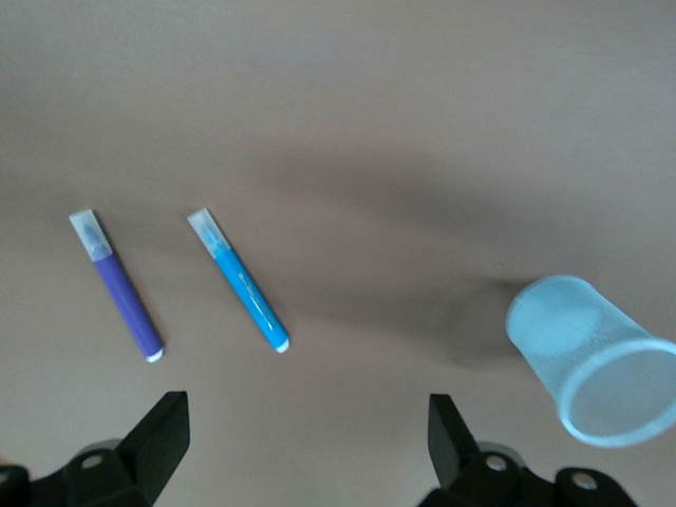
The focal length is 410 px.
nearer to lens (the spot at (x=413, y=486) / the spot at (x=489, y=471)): The spot at (x=489, y=471)
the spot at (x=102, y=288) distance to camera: 13in
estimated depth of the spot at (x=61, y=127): 11in
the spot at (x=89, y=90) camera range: 10in
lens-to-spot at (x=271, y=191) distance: 12in
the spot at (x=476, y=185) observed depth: 12in
